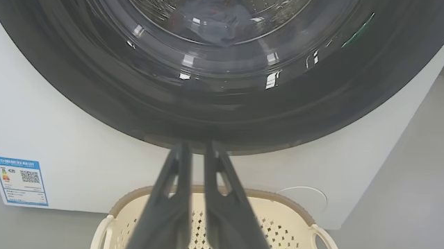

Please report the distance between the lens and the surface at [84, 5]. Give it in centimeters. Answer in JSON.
{"estimate_cm": 34.7}
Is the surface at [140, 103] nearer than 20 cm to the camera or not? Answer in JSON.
{"estimate": false}
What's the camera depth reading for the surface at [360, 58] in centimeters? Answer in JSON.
{"estimate_cm": 37.3}
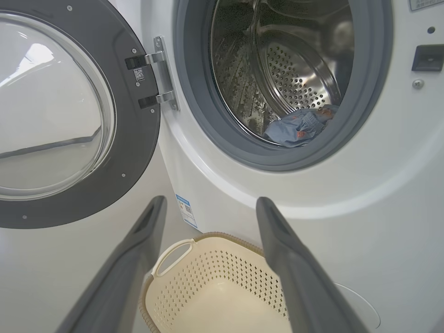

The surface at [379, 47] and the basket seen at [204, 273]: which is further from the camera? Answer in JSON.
{"estimate": "basket seen at [204, 273]"}
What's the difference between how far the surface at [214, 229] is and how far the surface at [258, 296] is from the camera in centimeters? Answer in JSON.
{"estimate_cm": 10.7}
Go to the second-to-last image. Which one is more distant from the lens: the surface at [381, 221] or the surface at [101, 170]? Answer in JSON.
{"estimate": "surface at [381, 221]"}
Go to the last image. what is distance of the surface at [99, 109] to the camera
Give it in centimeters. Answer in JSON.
{"estimate_cm": 40.4}
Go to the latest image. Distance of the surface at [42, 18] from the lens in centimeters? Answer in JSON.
{"estimate_cm": 33.0}
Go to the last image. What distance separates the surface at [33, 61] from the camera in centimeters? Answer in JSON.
{"estimate_cm": 32.9}
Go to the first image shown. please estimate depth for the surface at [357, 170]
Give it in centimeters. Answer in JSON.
{"estimate_cm": 53.9}
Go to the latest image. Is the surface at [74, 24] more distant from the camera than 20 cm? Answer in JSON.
{"estimate": true}
